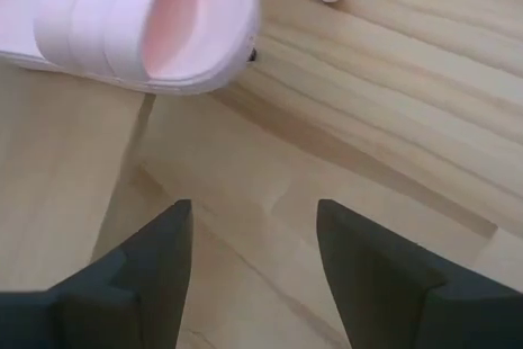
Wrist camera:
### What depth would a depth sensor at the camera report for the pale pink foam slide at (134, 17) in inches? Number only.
8

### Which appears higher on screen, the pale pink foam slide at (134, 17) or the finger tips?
the pale pink foam slide at (134, 17)

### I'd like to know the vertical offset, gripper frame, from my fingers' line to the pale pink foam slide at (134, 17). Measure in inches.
2 up

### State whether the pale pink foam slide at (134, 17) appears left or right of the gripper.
left

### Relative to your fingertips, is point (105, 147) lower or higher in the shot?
higher

